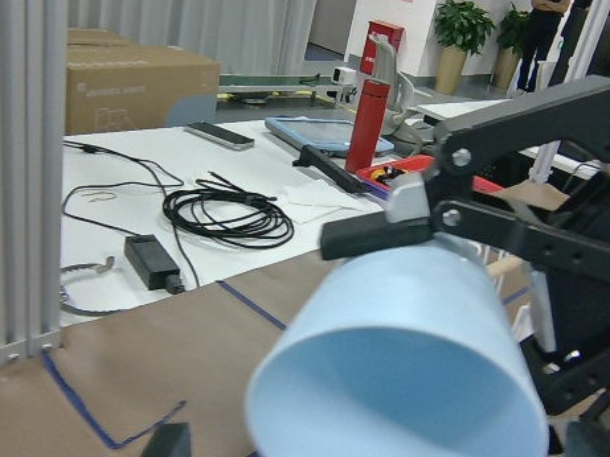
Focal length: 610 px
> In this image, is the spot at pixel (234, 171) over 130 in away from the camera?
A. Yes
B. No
B
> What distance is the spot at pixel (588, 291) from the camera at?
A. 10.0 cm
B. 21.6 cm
B
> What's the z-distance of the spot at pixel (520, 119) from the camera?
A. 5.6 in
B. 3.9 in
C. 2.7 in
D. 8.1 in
D
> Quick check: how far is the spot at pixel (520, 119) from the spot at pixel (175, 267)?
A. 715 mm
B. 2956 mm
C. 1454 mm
A
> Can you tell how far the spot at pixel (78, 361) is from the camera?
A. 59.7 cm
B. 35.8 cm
A
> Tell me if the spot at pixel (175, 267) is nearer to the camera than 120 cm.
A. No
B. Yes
B
